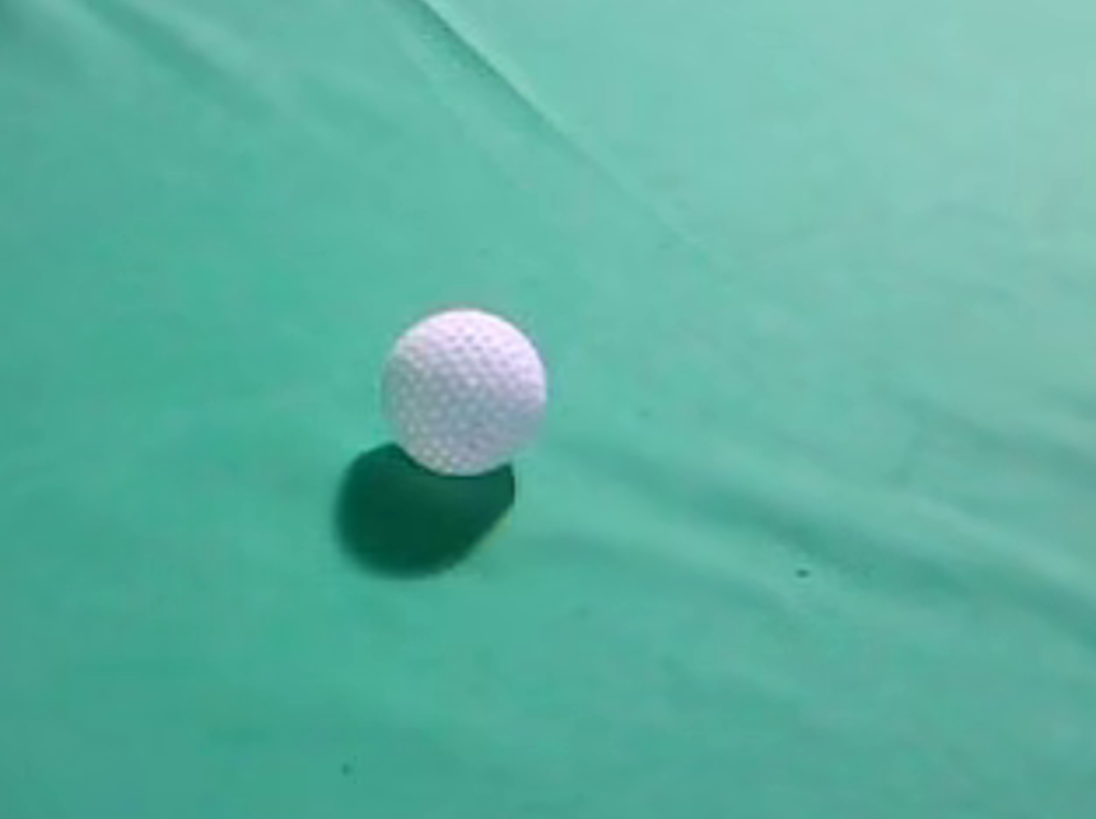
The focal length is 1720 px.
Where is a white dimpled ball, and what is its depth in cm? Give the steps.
Pixel: (467, 386)
Edges: (465, 309), (465, 474)
Size in the image = 474 - 309 = 165 px
Real size ≈ 3.8 cm
Distance from the camera = focal length * real size / size in the image = 1720 * 3.8 / 165 = 39.6 cm
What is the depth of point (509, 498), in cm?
41.3
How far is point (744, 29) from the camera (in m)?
0.585
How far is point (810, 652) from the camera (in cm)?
37.5
